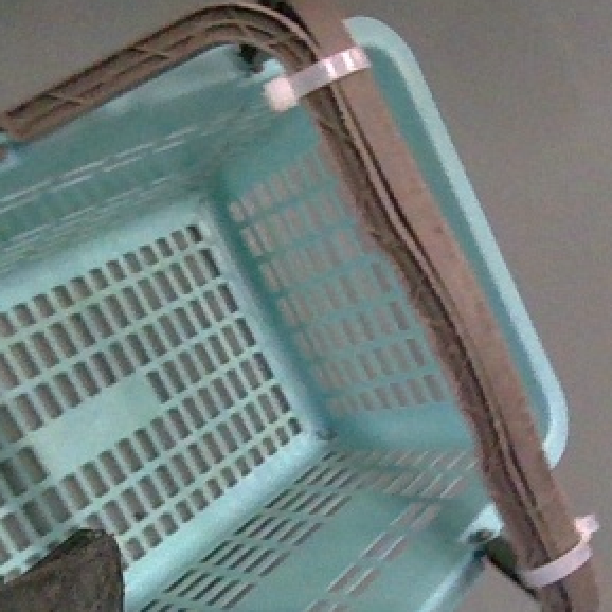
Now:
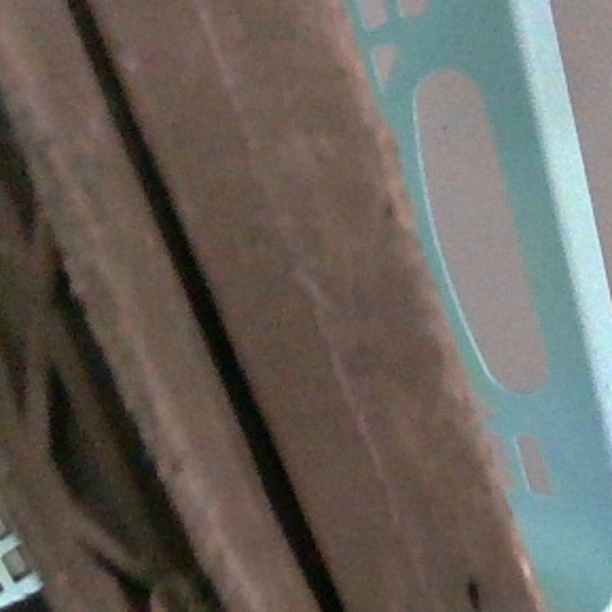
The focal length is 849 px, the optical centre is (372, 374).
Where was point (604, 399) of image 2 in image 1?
[516, 323]
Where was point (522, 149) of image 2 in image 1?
[449, 206]
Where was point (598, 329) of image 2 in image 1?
[504, 287]
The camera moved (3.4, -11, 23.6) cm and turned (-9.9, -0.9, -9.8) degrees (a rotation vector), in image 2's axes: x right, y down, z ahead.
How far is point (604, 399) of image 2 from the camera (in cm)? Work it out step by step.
Match in image 1: (516, 323)
Lens distortion: small
With the camera's turn undone = (516, 323) rotated by (9.9, 0.9, 9.8) degrees = (553, 201)
Disparity in y = 201 − 399 = -198 px
Pixels from centre = 201 − 374 = -173 px
Depth = (focal length × move down − pixels from centre × move ahead) ÷ disparity = (849 × (-11) − (-173) × 23.6) ÷ (-198) = (-9339 − (-4082.8)) ÷ (-198) = -5256.2 ÷ (-198) = 26.5 cm
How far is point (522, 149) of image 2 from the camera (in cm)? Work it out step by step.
Match in image 1: (449, 206)
Lens distortion: small
With the camera's turn undone = (449, 206) rotated by (9.9, 0.9, 9.8) degrees = (508, 65)
Disparity in y = 65 − 149 = -84 px
Pixels from centre = 65 − 374 = -309 px
Depth = (focal length × move down − pixels from centre × move ahead) ÷ disparity = (849 × (-11) − (-309) × 23.6) ÷ (-84) = (-9339 − (-7292.4)) ÷ (-84) = -2046.6 ÷ (-84) = 24.4 cm
